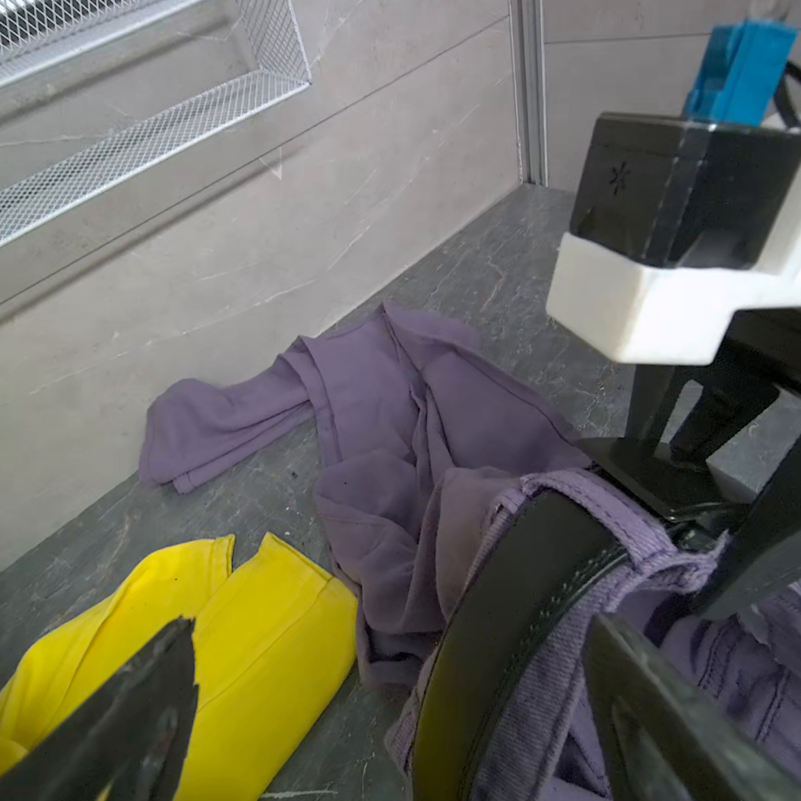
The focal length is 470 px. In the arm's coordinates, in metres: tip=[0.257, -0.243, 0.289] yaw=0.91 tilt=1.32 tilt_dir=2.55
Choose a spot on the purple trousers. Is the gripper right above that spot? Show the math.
Purple trousers: at (375, 420)
Going straight down, the gripper lands: below the picture
Gap right in the picture: about -0.089 m
Gap up in the picture: about 0.329 m
Picture right, in the arm's axes = (cos(yaw), sin(yaw)) = (cos(0.91), sin(0.91)) = (0.614, 0.790)
Picture up, in the arm's axes = (-sin(yaw), cos(yaw)) = (-0.790, 0.614)
Move = gap right * picture right + gap up * picture up = -0.089 * (0.614, 0.790) + 0.329 * (-0.790, 0.614) = (-0.315, 0.132) m
Goal = tip + move = (0.257, -0.243) + (-0.315, 0.132) = (-0.058, -0.111) m
Length of the move = sqrt((-0.315)^2 + 0.132^2) = 0.342 m
Lined up (within 0.02 m)? 0.342 >= 0.02, so no
